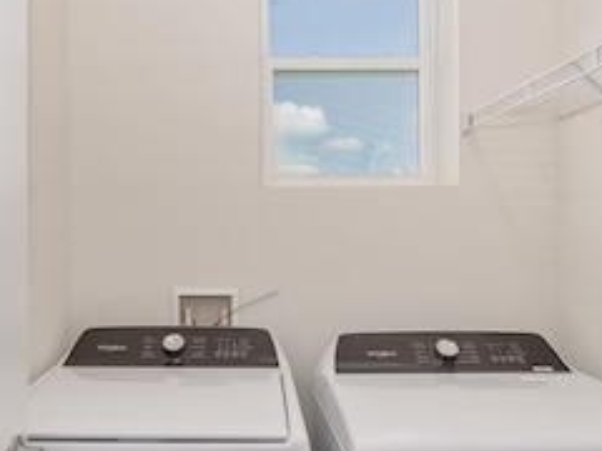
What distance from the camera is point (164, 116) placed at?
76.5 inches

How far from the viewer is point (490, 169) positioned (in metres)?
2.04

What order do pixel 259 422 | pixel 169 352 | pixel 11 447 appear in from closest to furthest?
1. pixel 11 447
2. pixel 259 422
3. pixel 169 352

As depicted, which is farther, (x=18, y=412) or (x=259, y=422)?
(x=259, y=422)

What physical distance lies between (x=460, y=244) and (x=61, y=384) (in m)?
1.29

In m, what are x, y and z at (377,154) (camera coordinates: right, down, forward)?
(0.26, -0.25, 2.19)

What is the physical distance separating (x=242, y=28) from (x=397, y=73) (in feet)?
1.96

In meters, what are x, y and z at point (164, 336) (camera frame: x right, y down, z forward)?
(-0.41, 0.33, 1.76)

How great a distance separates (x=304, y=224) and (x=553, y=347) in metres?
0.88

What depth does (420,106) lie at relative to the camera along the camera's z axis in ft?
7.24

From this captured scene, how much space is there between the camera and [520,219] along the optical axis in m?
2.03

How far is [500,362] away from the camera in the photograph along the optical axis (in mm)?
1758

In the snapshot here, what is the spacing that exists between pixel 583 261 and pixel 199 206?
1186 millimetres

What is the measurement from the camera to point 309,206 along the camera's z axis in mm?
1975

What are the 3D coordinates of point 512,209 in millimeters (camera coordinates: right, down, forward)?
(676, -49, 2034)

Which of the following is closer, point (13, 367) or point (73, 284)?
point (13, 367)

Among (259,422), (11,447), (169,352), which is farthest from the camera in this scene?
(169,352)

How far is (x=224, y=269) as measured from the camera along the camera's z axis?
6.38ft

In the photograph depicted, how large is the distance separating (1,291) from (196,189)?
991mm

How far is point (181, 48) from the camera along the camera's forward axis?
1.95 metres

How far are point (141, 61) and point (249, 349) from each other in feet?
3.21

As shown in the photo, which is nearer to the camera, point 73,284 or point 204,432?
point 204,432
